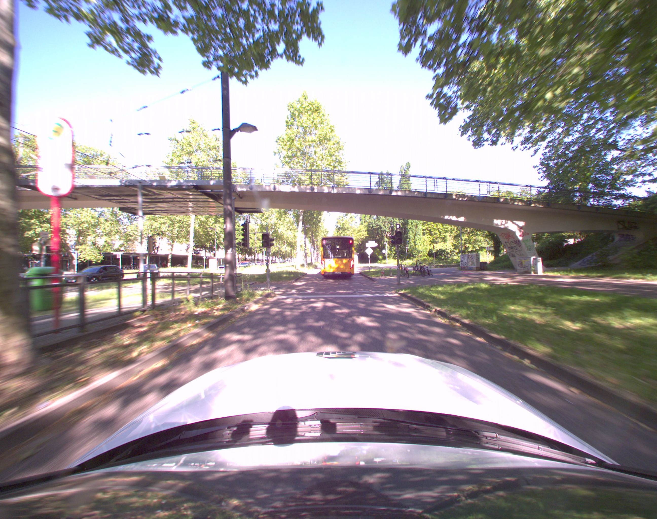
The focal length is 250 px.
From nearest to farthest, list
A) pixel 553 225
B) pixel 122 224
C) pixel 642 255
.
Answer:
pixel 642 255 → pixel 553 225 → pixel 122 224

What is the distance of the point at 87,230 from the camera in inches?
1540

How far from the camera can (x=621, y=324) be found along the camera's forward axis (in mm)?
4327

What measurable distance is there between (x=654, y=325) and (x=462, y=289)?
5.53 metres

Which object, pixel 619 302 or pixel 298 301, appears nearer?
pixel 619 302

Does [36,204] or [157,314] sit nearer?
[157,314]

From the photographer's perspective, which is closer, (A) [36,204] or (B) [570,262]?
(A) [36,204]

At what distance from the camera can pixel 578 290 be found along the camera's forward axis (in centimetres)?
746

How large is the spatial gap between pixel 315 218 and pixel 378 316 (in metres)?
37.7

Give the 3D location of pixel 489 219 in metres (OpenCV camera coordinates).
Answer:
(10.26, -2.51, 16.17)

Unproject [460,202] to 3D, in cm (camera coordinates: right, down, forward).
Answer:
(804, -349, 1553)

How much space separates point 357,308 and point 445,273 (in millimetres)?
14062

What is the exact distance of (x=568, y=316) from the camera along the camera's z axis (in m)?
5.12

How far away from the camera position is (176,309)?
254 inches

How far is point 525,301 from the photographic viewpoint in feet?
22.0

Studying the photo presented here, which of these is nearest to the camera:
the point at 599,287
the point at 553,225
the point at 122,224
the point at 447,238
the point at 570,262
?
the point at 599,287

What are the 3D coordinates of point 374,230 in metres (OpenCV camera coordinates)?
(9.81, -6.31, 58.27)

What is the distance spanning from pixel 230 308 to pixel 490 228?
1759cm

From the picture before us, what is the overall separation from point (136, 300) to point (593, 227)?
26757 millimetres

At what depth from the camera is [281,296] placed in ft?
34.0

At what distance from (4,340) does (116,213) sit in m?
50.9

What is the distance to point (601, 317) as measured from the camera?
4.90 meters

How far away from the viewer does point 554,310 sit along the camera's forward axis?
5.62 meters
